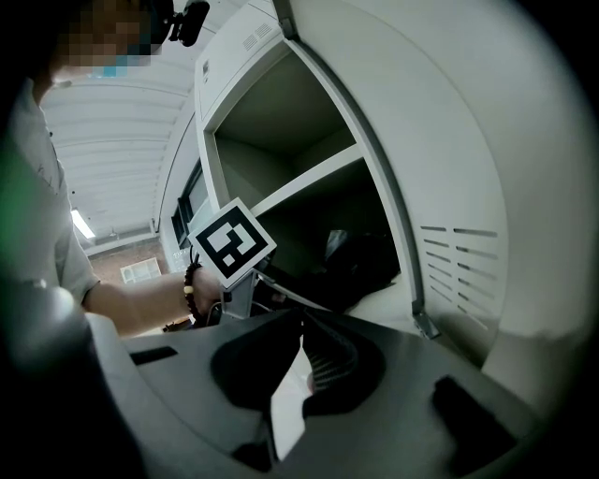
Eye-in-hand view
Please determine how far apart the shelf seen at 309,179 and the spot at pixel 214,120 are. I need it in m.
0.254 m
I need to know which is nearer the camera, the shelf seen at 309,179 or the spot at pixel 203,164.
The shelf seen at 309,179 is in front.
how far away is the spot at pixel 203,164 from the spot at pixel 188,339
I need it in m.
About 0.327 m, straight-line.
Depth estimate for the spot at pixel 413,324, please. I need it in m.
Around 0.118 m.
